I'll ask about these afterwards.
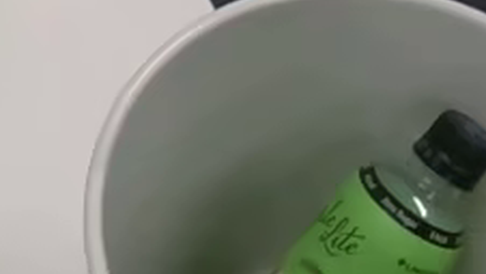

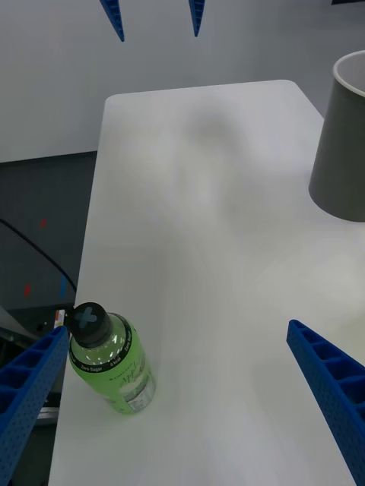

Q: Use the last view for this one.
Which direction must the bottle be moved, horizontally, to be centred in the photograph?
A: right
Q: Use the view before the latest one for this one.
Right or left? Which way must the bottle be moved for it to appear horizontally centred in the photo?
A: left
